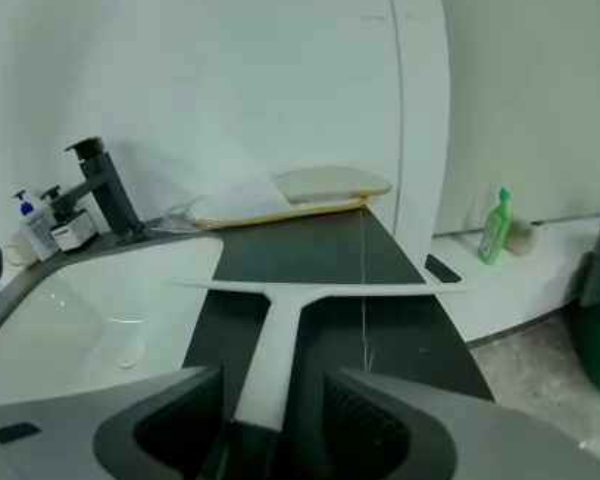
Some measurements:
(1) Estimate how far from the lens the surface at (x=474, y=206) is. In m, please.
Solution: 0.678 meters
(2) Quick one: depth of the surface at (x=240, y=193) (m)?
Solution: 0.327 meters
(3) how far away is the surface at (x=219, y=320) from the camera in this shot
In m, please.
Solution: 0.165 meters
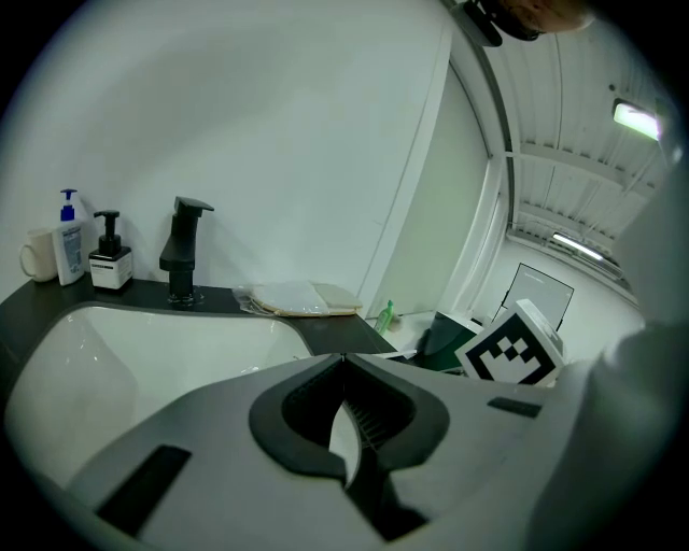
(4) Estimate how far from the lens the surface at (x=434, y=240) is. In m, please.
Solution: 1.128 meters
(5) Quick one: depth of the surface at (x=225, y=198) (m)?
Solution: 0.258 meters
(6) how far away is the surface at (x=416, y=306) from the camera in this shot
In m, please.
Solution: 1.422 meters
